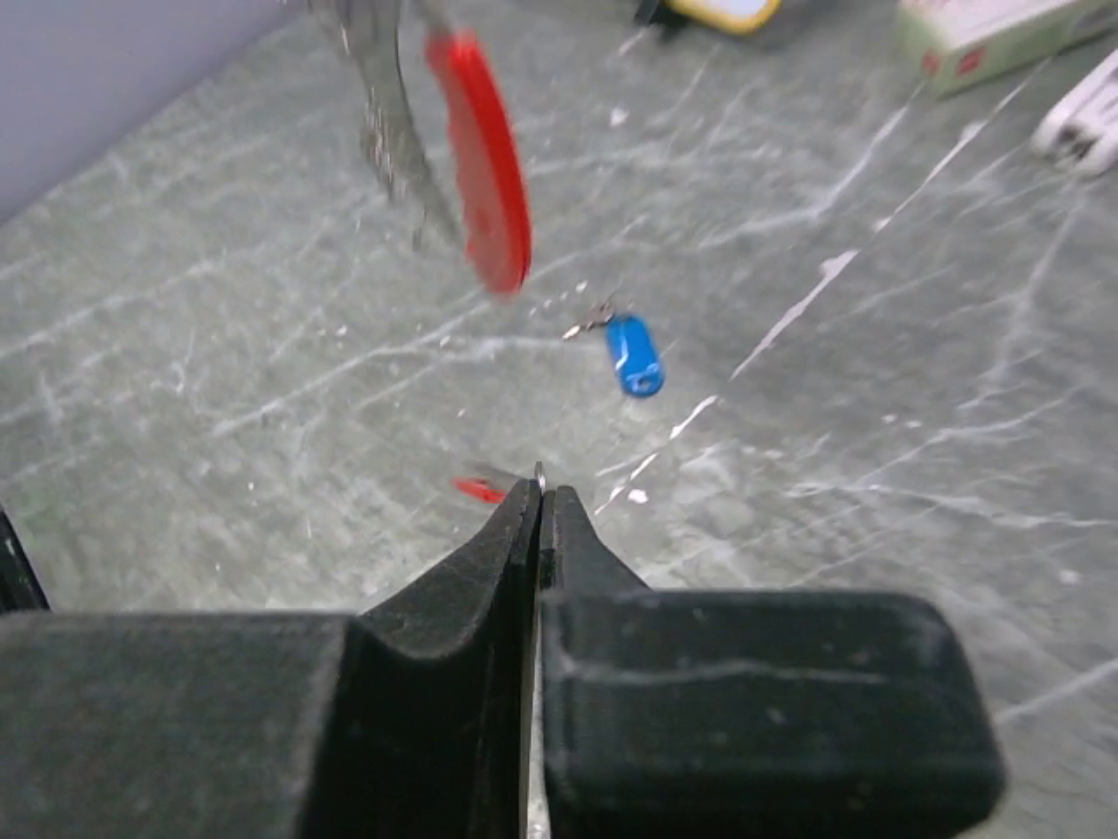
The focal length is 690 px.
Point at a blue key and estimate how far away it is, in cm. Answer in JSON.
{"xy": [631, 345], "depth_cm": 35.4}
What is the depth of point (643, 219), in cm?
40.0
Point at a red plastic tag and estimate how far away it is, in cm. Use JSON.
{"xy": [460, 83], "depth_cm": 13.2}
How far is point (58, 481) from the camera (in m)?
0.397
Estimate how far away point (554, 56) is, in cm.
48.5
